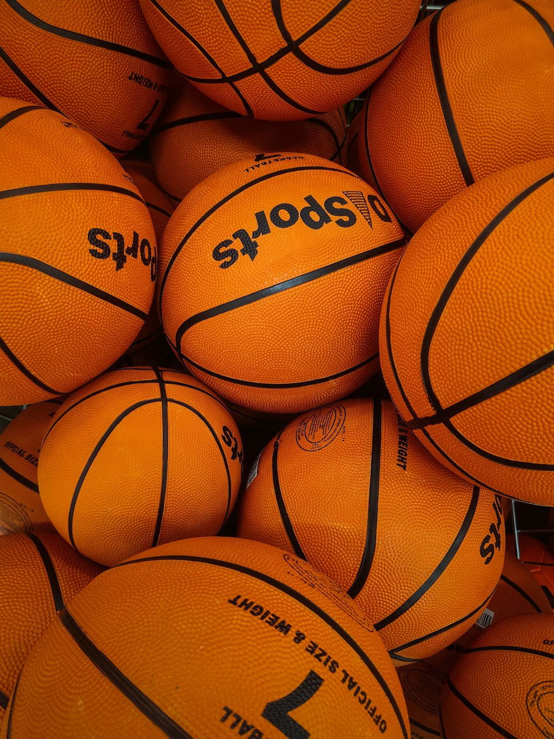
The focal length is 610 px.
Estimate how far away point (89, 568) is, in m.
0.59
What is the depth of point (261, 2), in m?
0.49
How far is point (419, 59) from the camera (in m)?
0.58
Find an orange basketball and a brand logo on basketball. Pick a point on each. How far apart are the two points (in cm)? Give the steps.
Orange basketball: at (379, 521), depth ~ 51.8 cm
Brand logo on basketball: at (302, 217), depth ~ 53.3 cm
Offset in the image plane ~ 27.2 cm
Depth offset = 53.3 - 51.8 = 1.5 cm
Distance = sqrt(offset in the image plane**2 + depth offset**2) = sqrt(27.2**2 + 1.5**2) = 27.2 cm
